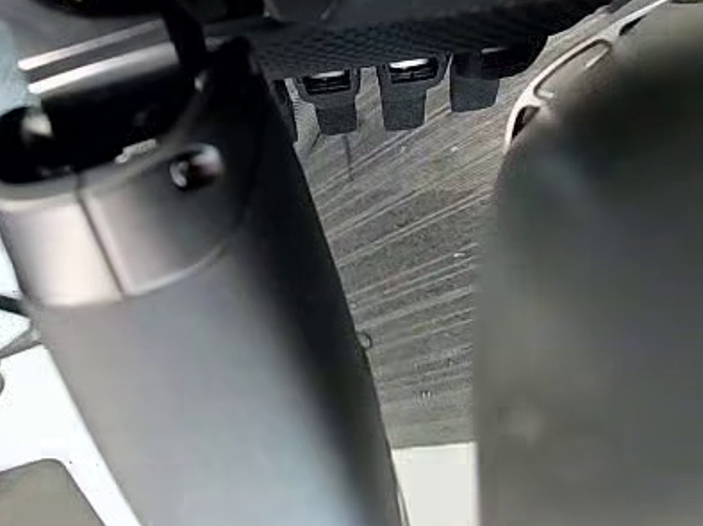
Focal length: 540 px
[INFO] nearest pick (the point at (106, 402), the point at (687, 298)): The point at (106, 402)
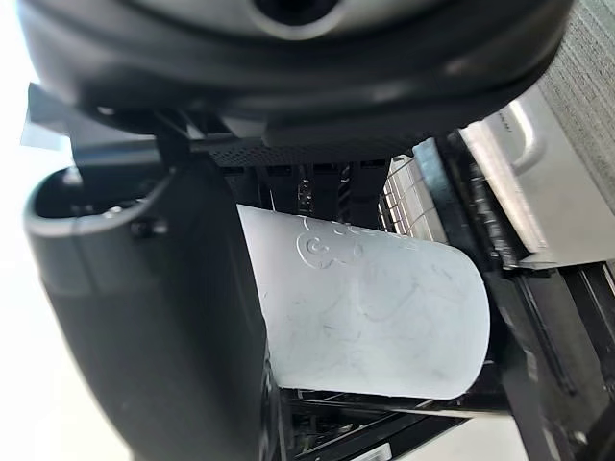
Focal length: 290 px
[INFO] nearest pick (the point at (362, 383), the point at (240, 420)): The point at (240, 420)
